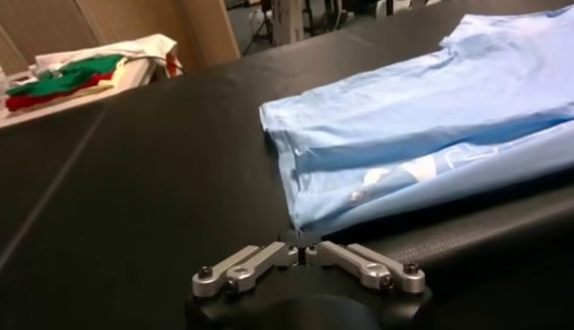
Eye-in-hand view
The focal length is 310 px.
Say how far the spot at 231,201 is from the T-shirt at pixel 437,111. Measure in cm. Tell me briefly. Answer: Around 24.1 cm.
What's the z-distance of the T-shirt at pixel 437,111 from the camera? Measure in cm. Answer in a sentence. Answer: It's about 33.5 cm away.
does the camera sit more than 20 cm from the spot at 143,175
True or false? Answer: true
